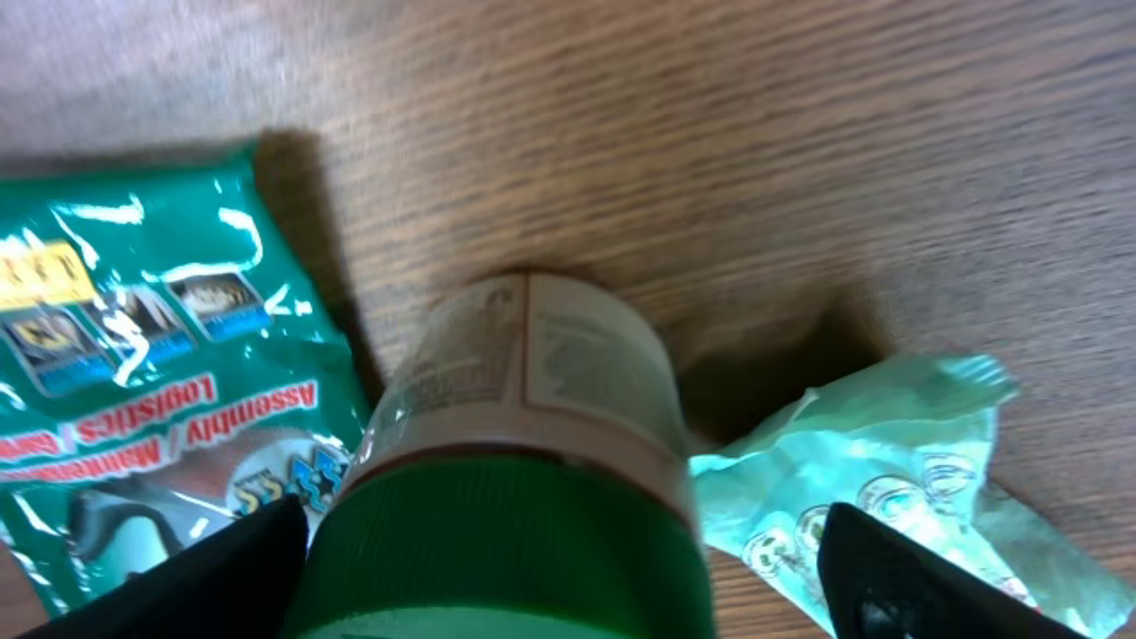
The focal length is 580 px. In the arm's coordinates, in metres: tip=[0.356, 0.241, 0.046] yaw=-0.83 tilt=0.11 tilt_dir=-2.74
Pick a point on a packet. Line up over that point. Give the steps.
Packet: at (183, 407)
Spot straight below the gripper: (572, 336)
Error right in the picture ≈ -0.092 m
Error up in the picture ≈ -0.009 m
Picture right, in the arm's axes = (cos(yaw), sin(yaw)) = (cos(-0.83), sin(-0.83)) = (0.675, -0.738)
Picture up, in the arm's axes = (-sin(yaw), cos(yaw)) = (0.738, 0.675)
Move = error right · picture right + error up · picture up = -0.092 · (0.675, -0.738) + (-0.009) · (0.738, 0.675) = (-0.069, 0.062) m
Goal = tip + move = (0.356, 0.241) + (-0.069, 0.062) = (0.287, 0.303) m
Length of the move = √((-0.069)² + 0.062²) = 0.093 m
Lined up already (within 0.02 m)? 0.093 ≥ 0.02, so no
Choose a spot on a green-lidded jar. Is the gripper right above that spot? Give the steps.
Green-lidded jar: at (506, 531)
Spot straight below the gripper: (572, 336)
Error right in the picture ≈ -0.006 m
Error up in the picture ≈ 0.020 m, ignoring height (the point only appears below the landing spot because of the viewpoint)
Picture right, in the arm's axes = (cos(yaw), sin(yaw)) = (cos(-0.83), sin(-0.83)) = (0.675, -0.738)
Picture up, in the arm's axes = (-sin(yaw), cos(yaw)) = (0.738, 0.675)
Move = error right · picture right + error up · picture up = -0.006 · (0.675, -0.738) + 0.020 · (0.738, 0.675) = (0.011, 0.018) m
Goal = tip + move = (0.356, 0.241) + (0.011, 0.018) = (0.367, 0.259) m
Length of the move = √(0.011² + 0.018²) = 0.021 m
Lined up (within 0.02 m)? 0.021 ≥ 0.02, so no
